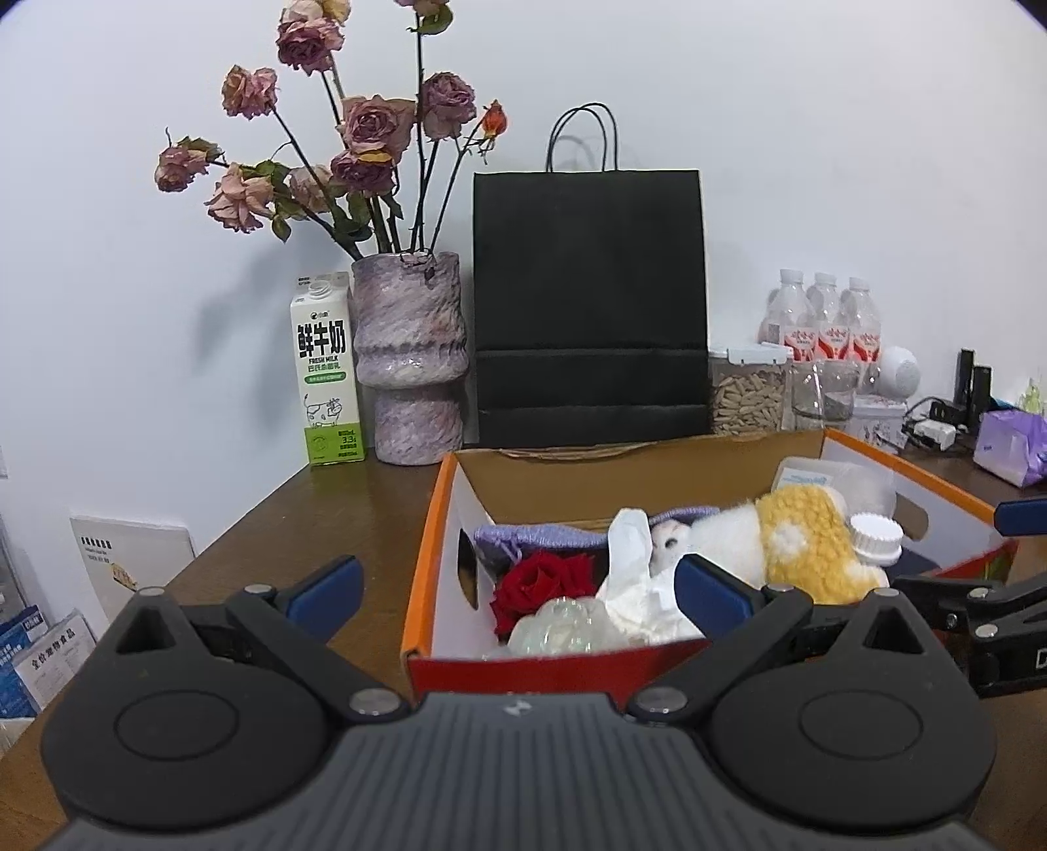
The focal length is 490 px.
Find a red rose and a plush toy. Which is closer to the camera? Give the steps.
Red rose: at (543, 577), depth ≈ 24.0 cm
Plush toy: at (790, 536), depth ≈ 21.0 cm
Compare the depths: 21.0 < 24.0
Closer: plush toy
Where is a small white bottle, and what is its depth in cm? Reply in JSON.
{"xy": [790, 317], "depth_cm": 54.5}
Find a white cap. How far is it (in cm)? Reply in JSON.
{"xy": [877, 536], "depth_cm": 21.9}
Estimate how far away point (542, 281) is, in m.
0.498
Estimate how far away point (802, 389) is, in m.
0.514
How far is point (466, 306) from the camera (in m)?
0.571
